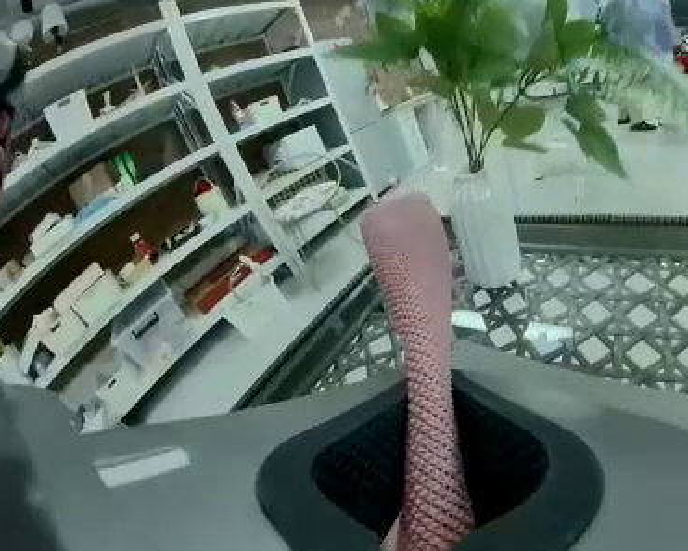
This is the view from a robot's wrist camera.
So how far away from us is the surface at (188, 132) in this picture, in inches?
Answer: 79.0 in
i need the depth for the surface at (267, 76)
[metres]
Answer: 2.191 m
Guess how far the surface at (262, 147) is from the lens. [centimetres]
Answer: 236.1 cm
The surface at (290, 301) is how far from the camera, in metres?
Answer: 1.952 m
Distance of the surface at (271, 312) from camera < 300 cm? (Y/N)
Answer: Y
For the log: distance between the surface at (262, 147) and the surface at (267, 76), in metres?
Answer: 0.641 m
